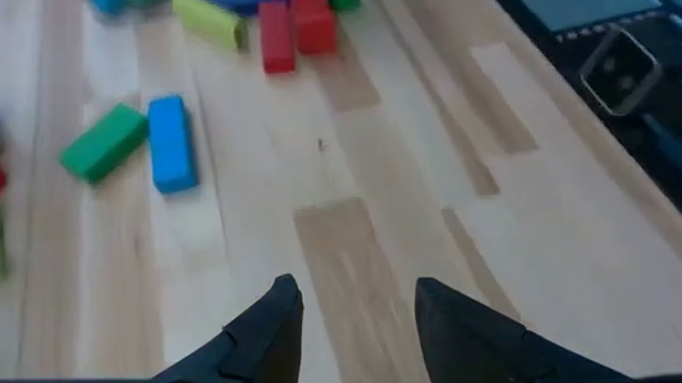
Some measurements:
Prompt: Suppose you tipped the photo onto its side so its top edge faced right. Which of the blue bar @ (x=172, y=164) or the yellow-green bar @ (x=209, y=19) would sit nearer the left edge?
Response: the blue bar

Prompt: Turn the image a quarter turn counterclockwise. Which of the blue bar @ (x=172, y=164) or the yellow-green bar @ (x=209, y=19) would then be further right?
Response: the blue bar

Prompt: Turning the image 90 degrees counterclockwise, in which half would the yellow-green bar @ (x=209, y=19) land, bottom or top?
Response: bottom

